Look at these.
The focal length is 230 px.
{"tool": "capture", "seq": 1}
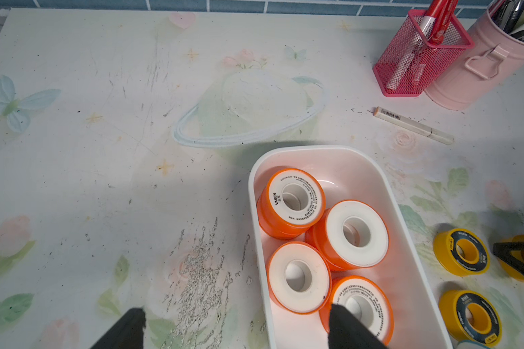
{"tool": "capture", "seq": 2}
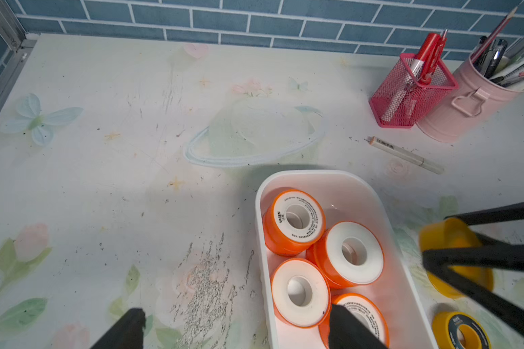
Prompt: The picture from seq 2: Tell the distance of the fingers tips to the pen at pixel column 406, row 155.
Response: Distance is 0.449 metres.

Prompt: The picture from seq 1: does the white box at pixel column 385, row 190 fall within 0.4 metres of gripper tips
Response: Yes

